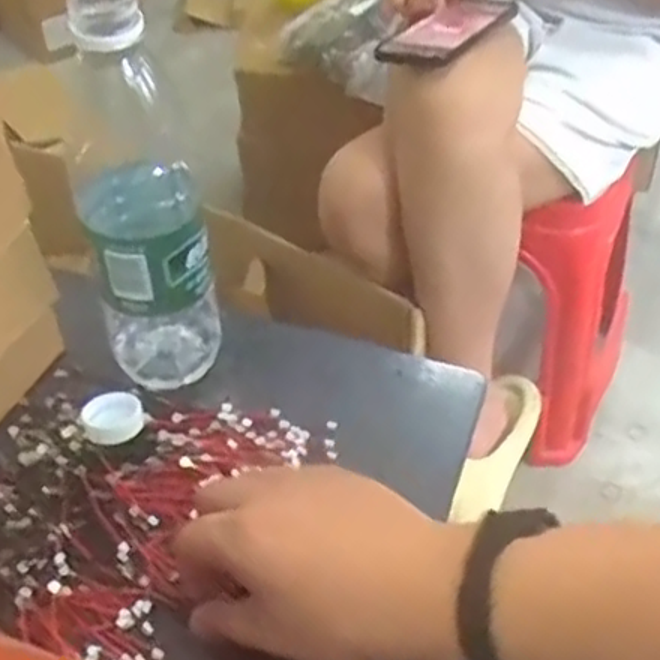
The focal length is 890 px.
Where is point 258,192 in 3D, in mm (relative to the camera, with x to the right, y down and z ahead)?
(-117, -225, 1478)

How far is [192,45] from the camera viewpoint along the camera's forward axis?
2105 millimetres

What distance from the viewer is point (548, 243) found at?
1.079 meters

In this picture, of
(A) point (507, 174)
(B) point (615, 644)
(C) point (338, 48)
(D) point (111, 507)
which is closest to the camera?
(B) point (615, 644)

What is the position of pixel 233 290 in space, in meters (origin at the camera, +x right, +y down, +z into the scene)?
(-0.115, -0.047, 1.068)

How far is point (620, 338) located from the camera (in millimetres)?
1368

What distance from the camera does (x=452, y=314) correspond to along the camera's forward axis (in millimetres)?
939

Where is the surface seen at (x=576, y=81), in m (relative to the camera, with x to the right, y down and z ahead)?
(0.263, -0.264, 0.962)

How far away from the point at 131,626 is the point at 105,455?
9.9 cm

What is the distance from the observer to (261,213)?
1.497 meters

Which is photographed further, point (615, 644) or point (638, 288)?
point (638, 288)

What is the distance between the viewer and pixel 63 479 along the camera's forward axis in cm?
47.4

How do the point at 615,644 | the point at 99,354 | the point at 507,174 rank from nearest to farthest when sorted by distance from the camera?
the point at 615,644
the point at 99,354
the point at 507,174

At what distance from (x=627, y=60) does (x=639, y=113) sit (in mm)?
64

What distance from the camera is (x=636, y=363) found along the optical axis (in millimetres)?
1373

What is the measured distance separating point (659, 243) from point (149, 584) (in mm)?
1331

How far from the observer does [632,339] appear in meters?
1.383

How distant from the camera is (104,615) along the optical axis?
1.381 feet

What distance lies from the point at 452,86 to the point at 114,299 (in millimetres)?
442

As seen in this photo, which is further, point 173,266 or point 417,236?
point 417,236

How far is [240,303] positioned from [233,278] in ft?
0.104

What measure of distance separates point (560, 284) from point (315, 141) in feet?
1.612
